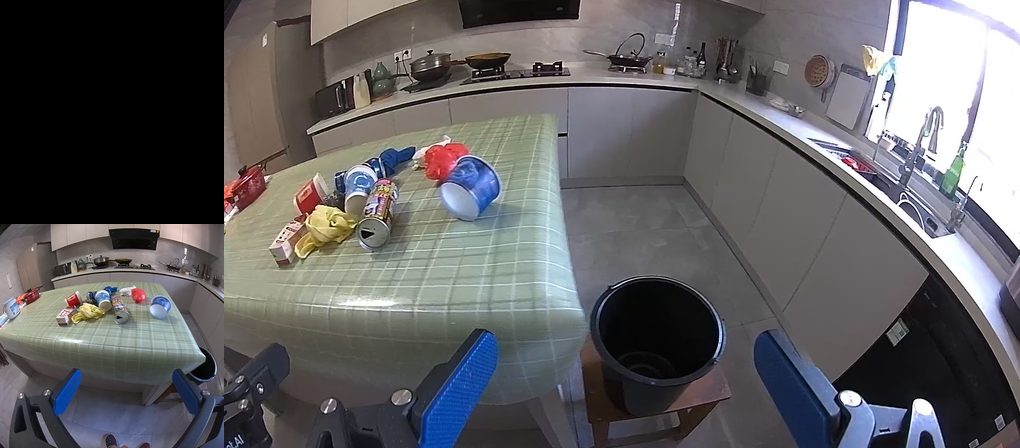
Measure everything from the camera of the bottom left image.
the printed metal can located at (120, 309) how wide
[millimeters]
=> approximately 41 mm
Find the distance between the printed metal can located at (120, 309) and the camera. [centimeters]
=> approximately 34.7 cm
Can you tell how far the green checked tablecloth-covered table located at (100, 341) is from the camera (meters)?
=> approximately 0.311 m
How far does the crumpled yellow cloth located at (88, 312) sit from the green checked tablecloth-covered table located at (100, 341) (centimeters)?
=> approximately 13.7 cm
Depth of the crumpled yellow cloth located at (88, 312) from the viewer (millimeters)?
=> approximately 375 mm
